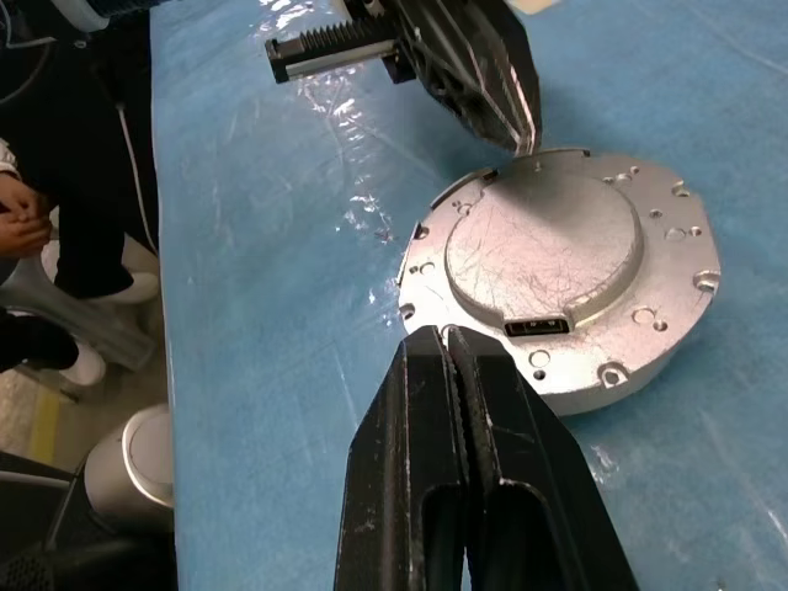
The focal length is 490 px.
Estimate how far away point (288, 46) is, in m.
0.165
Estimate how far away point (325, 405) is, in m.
0.195
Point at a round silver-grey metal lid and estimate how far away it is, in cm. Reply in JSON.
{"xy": [573, 255], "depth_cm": 13.4}
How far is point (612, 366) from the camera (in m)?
0.121
